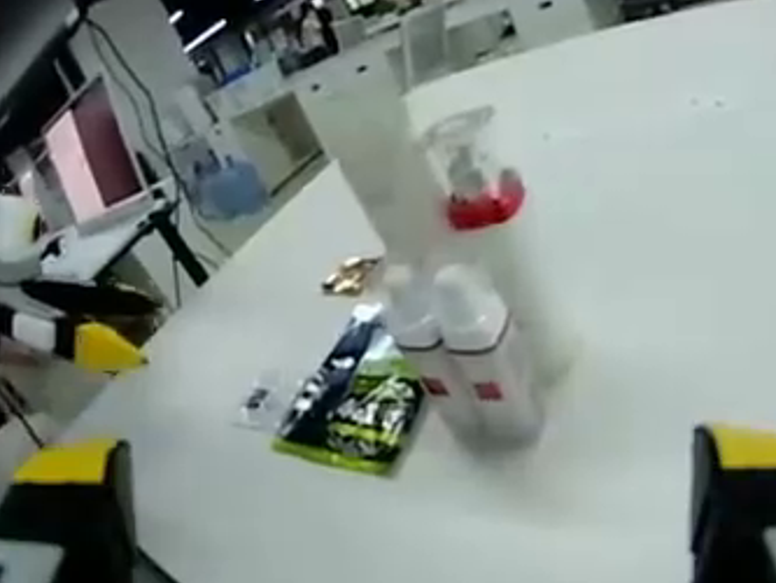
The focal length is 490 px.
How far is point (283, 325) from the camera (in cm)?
49.1
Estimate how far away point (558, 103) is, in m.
0.702
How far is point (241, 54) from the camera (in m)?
4.908
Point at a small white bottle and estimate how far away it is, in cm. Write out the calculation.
Location: (478, 334)
Opposite edges: (457, 368), (519, 341)
Apparent size = √((519 − 457)² + (368 − 341)²) = 68 px
True size ≈ 3.2 cm
Depth = focal length × true size ÷ apparent size = 490 × 3.2 ÷ 68 = 23.1 cm
